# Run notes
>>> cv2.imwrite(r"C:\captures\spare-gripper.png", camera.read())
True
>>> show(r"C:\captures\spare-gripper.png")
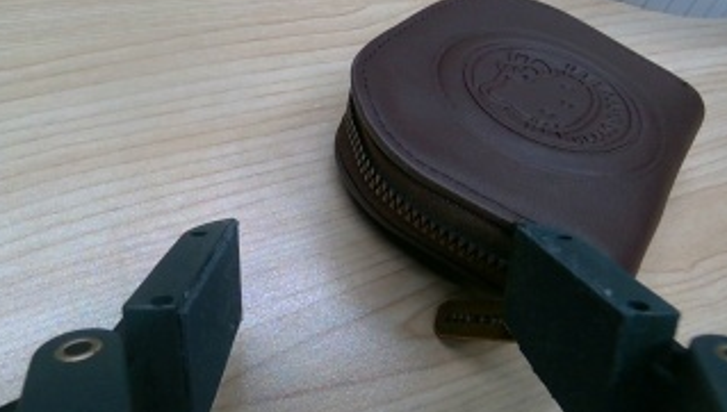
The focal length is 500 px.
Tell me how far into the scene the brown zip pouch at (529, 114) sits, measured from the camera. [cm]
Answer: 13.5cm
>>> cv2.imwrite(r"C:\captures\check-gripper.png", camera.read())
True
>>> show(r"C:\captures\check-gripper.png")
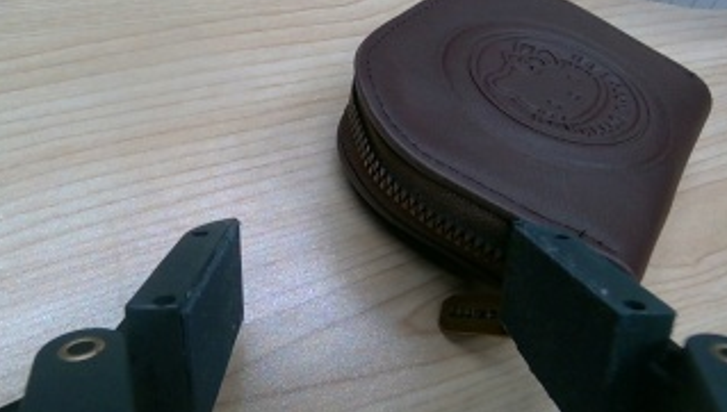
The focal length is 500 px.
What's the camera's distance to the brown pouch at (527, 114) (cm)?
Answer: 13.0cm
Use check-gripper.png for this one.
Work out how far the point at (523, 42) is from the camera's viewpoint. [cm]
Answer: 15.0cm
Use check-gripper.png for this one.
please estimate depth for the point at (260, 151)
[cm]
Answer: 14.6cm
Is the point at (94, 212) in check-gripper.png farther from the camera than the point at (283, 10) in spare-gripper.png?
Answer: no
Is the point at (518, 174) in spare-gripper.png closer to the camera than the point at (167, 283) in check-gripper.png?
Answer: no
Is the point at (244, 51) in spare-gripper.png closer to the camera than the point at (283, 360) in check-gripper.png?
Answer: no
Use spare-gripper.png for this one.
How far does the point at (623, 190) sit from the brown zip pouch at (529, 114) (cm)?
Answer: 3.0cm
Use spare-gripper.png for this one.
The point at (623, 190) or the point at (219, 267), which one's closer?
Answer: the point at (219, 267)
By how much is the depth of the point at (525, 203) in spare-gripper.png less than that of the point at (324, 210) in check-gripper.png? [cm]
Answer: 3.0cm
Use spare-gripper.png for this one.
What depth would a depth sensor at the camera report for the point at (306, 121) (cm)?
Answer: 16.0cm
